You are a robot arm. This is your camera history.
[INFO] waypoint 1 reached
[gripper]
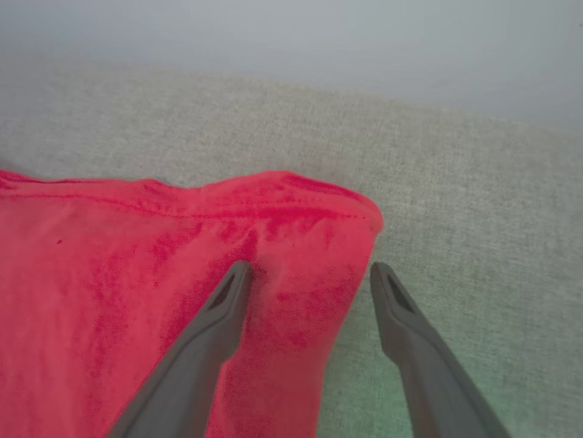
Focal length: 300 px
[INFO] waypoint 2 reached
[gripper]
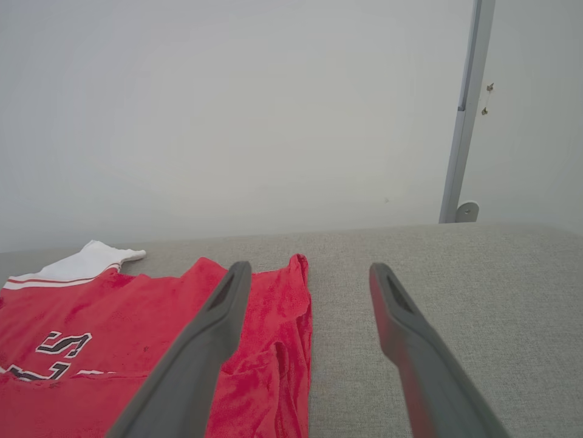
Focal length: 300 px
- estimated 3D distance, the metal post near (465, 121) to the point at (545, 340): 38.9 centimetres
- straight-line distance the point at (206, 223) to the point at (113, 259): 20.9 centimetres
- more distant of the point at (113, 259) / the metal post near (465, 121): the metal post near (465, 121)
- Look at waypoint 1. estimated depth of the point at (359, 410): 11.2 centimetres
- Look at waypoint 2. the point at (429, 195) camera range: 55.1 centimetres
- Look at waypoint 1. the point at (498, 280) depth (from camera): 12.5 centimetres
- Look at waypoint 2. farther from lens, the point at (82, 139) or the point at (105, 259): the point at (82, 139)
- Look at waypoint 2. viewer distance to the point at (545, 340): 24.2 centimetres
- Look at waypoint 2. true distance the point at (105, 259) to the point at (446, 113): 56.1 centimetres
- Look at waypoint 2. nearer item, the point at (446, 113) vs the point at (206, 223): the point at (446, 113)
